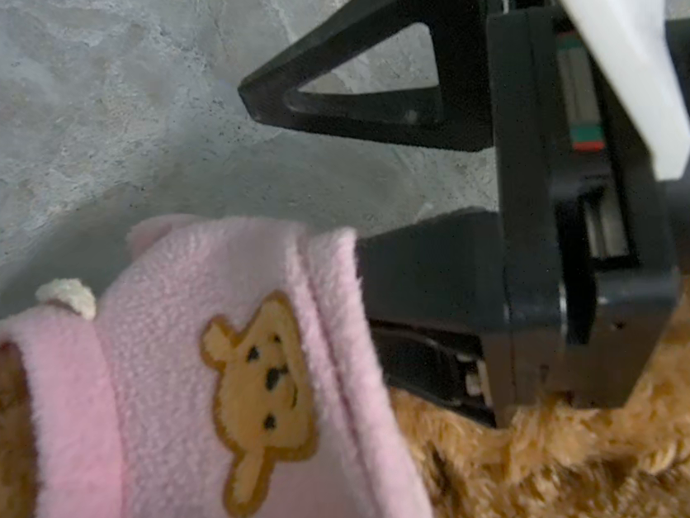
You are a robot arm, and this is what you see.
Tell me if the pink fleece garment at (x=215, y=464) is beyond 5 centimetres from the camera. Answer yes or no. Yes.
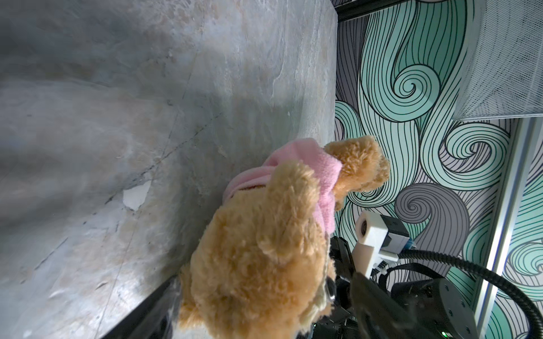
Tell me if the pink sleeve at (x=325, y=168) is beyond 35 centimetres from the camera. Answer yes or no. No.
